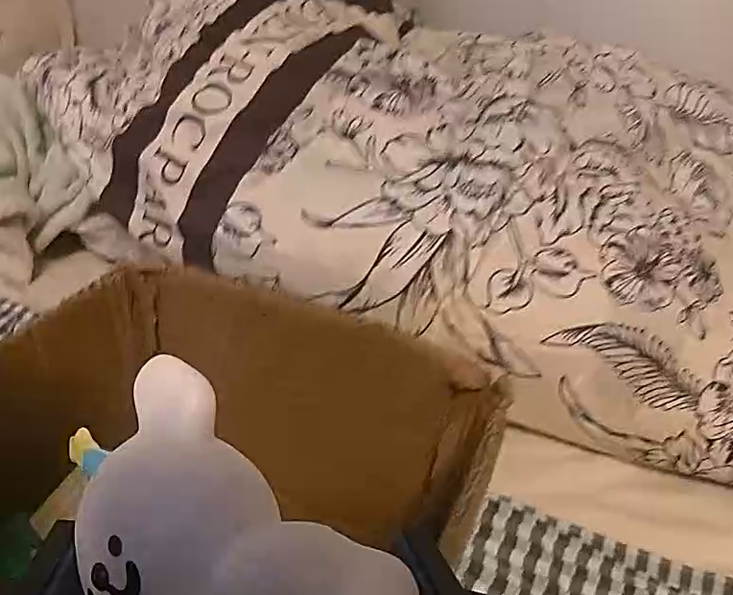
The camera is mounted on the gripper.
- the plush toy at pixel (232, 582) depth: 7 centimetres
- direct distance the plush toy at pixel (232, 582)–pixel (646, 281): 42 centimetres
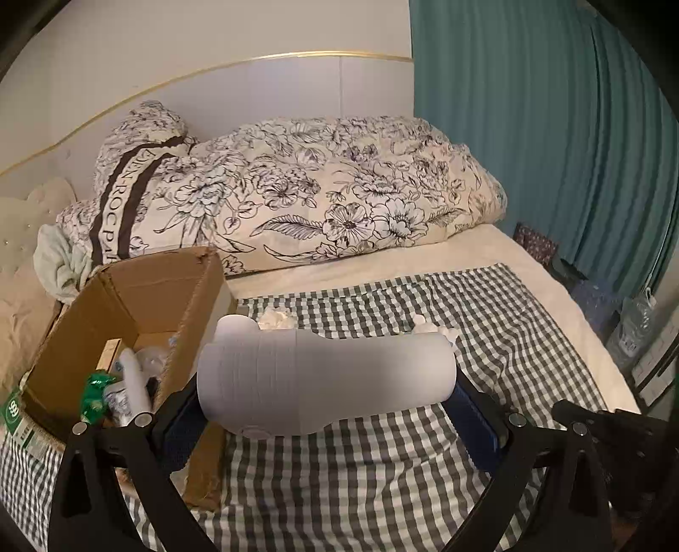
- pixel (427, 136) depth: 63 centimetres
- direct distance pixel (465, 89)–pixel (427, 136): 73 centimetres
